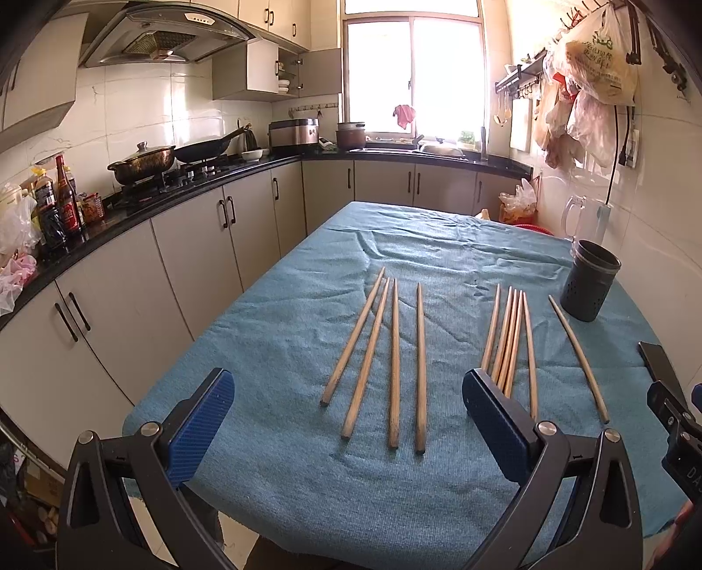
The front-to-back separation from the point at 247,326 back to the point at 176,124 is 807 millimetres.
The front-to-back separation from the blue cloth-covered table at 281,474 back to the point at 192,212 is 715 millimetres.
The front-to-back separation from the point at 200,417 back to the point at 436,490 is 64 millimetres.
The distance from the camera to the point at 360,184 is 1577 millimetres.
